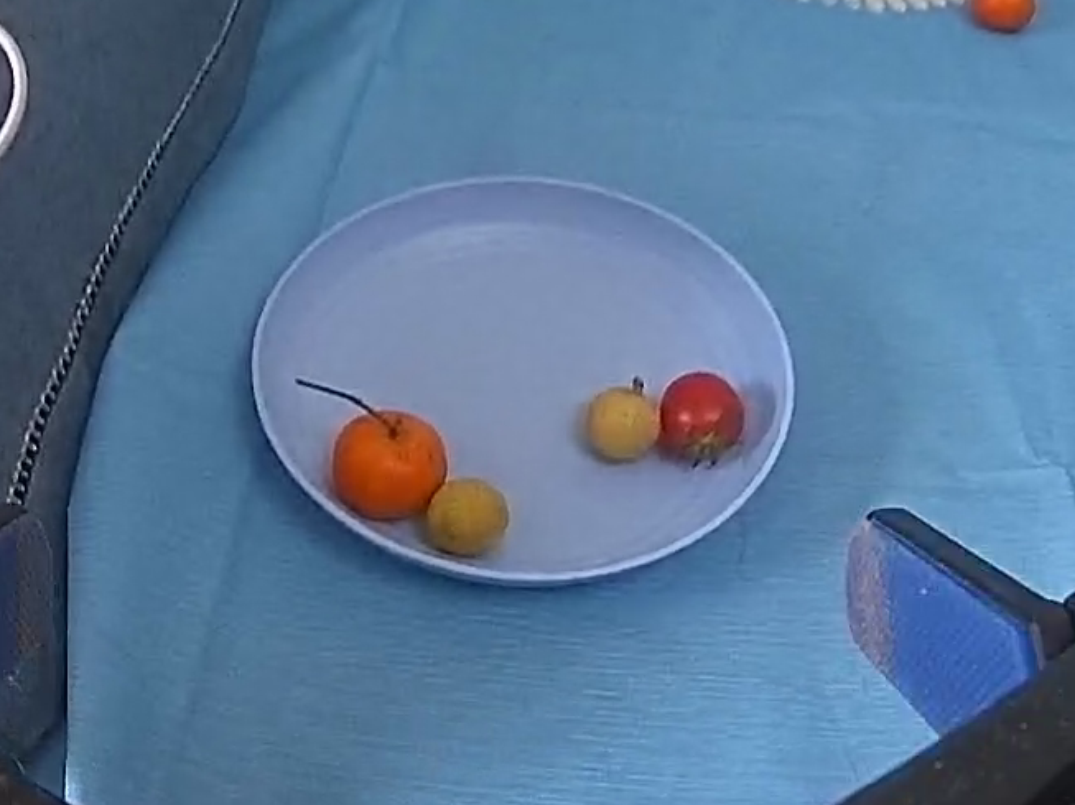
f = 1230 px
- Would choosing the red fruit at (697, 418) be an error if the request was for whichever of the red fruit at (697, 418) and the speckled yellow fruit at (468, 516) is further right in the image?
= no
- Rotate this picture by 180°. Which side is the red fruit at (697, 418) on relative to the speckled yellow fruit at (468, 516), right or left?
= left
